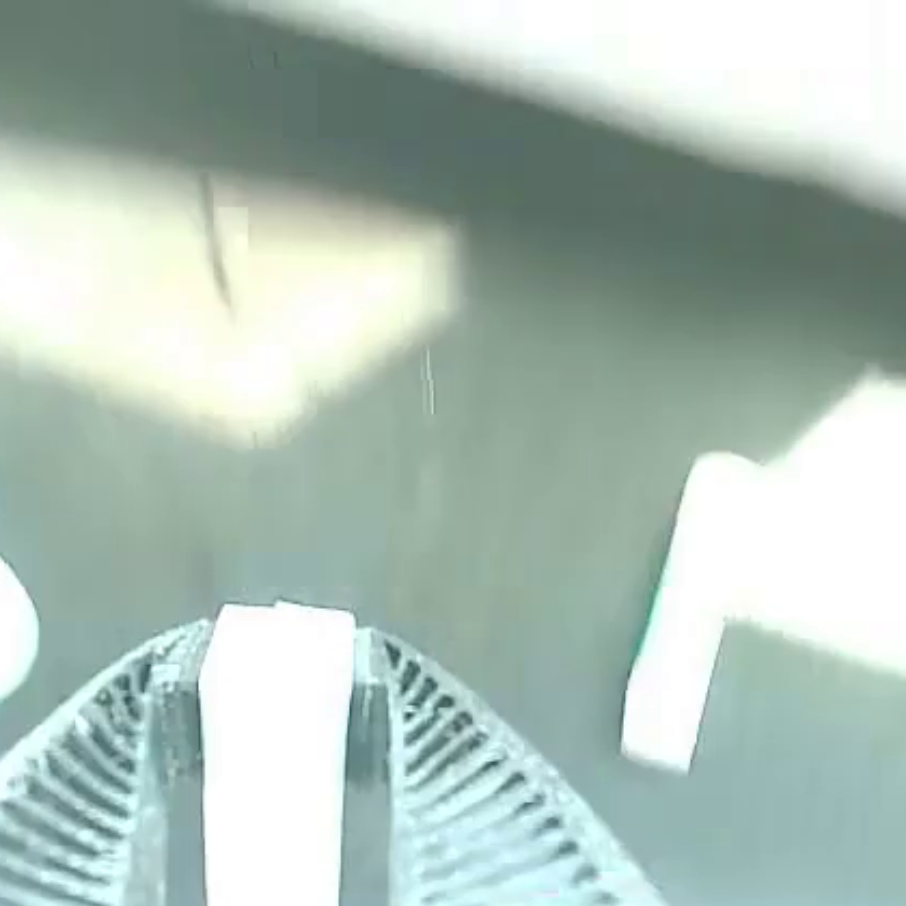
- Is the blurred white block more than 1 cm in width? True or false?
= true
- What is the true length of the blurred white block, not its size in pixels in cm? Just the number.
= 10.4
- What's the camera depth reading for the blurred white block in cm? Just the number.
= 30.6
